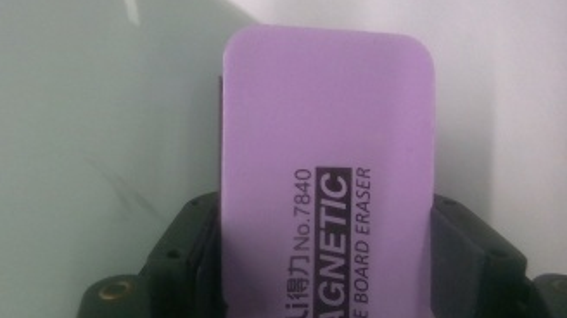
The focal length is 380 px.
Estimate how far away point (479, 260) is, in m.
0.066
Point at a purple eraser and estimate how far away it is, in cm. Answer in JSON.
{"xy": [327, 90], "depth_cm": 7.9}
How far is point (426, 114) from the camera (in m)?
0.082
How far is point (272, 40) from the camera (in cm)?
7.9
